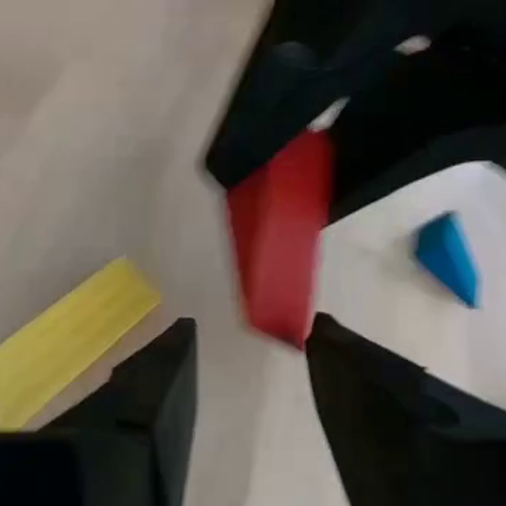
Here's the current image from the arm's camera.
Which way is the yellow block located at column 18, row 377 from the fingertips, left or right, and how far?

Left by 0.071 metres.

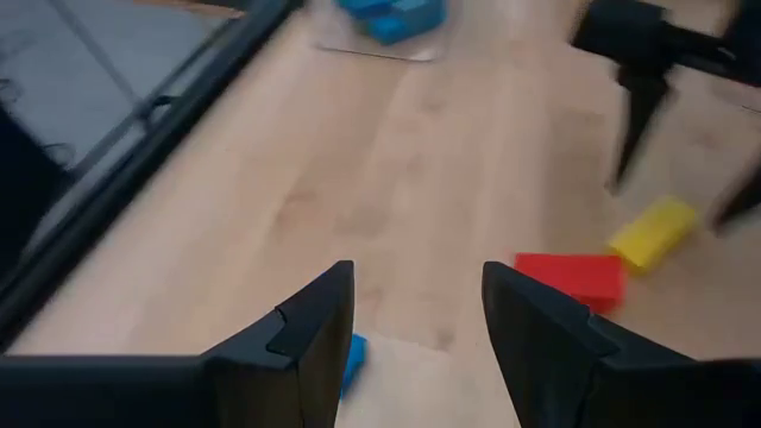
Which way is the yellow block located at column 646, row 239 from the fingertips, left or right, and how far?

Right by 0.162 metres.

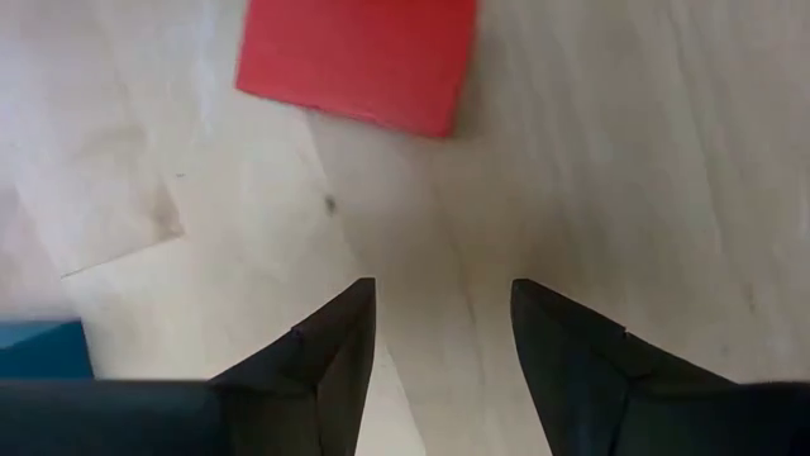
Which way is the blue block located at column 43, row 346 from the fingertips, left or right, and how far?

Left by 0.116 metres.

